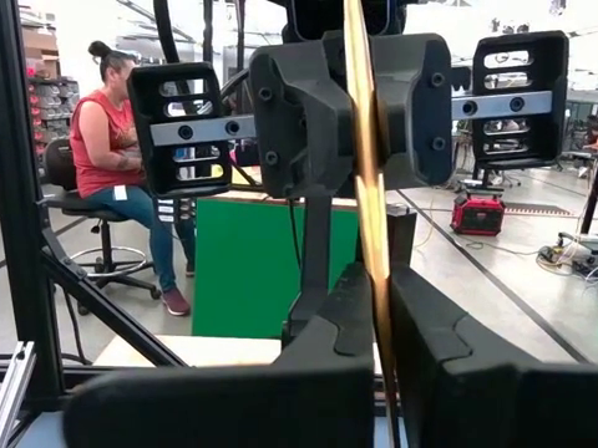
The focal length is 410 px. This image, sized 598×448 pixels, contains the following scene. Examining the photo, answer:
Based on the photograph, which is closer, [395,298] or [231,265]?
[395,298]

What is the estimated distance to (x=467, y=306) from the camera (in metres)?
2.91

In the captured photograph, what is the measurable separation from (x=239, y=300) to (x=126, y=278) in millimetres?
1411

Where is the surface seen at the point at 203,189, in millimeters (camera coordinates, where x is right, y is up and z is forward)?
(-45, 17, 201)

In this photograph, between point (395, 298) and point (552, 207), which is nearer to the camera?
point (395, 298)

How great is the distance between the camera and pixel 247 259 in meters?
1.79

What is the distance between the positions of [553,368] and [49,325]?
649 millimetres

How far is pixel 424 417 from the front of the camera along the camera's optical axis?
0.07 metres

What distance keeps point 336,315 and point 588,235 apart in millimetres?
5153

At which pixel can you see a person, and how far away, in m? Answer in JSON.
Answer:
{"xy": [126, 174], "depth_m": 2.482}

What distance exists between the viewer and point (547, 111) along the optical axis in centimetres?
17.4

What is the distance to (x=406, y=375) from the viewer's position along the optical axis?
0.08 m

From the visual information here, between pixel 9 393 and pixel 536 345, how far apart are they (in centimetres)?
272.6

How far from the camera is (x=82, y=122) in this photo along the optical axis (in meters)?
2.34

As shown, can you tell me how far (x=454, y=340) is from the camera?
65 mm

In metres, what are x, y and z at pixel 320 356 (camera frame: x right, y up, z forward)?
(0.003, -0.020, 0.061)

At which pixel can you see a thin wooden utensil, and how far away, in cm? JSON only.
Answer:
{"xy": [363, 162], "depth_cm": 11.0}

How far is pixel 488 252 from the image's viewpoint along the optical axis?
4023 mm

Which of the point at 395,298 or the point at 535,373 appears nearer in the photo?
the point at 535,373
